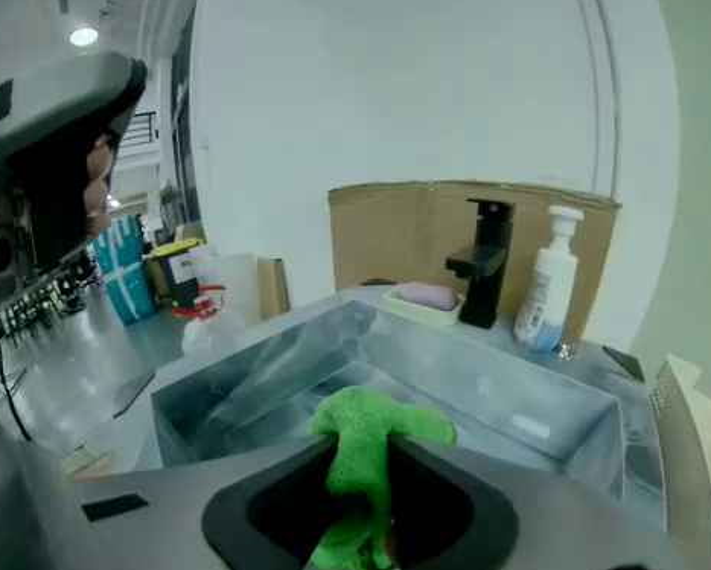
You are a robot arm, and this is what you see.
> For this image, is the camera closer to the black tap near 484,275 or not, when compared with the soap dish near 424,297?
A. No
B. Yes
B. Yes
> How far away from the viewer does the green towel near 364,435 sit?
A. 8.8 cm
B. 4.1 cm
A. 8.8 cm
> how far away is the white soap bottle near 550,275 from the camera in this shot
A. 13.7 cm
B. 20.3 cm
B. 20.3 cm
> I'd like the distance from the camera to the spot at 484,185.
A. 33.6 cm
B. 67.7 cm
A. 33.6 cm
